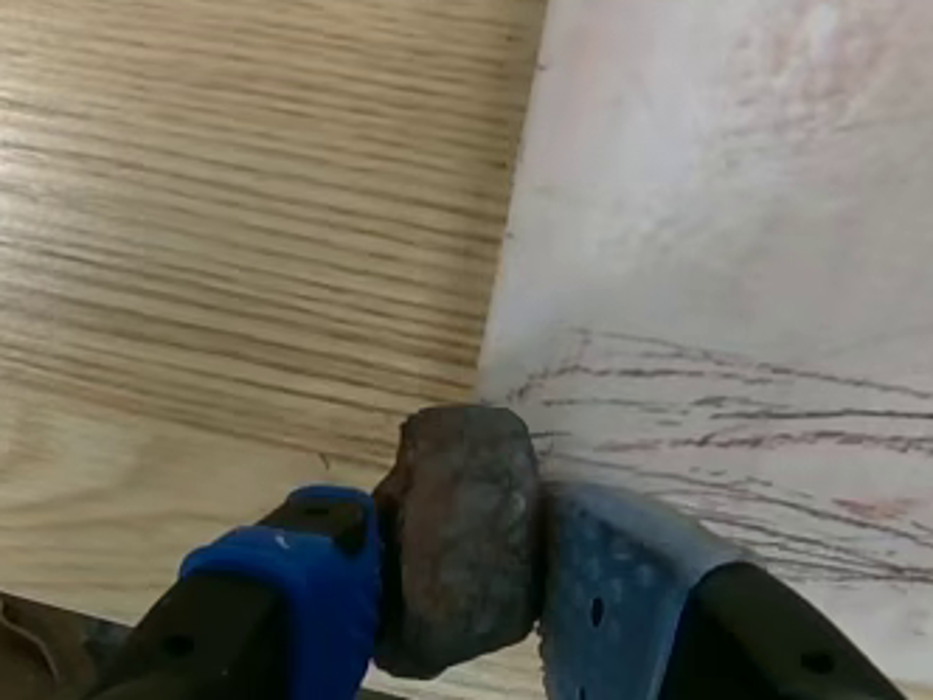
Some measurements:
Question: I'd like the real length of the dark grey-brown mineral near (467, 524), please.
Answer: 34 mm

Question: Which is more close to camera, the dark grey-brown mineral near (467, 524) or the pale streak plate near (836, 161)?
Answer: The pale streak plate

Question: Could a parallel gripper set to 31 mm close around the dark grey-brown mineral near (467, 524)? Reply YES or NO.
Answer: YES

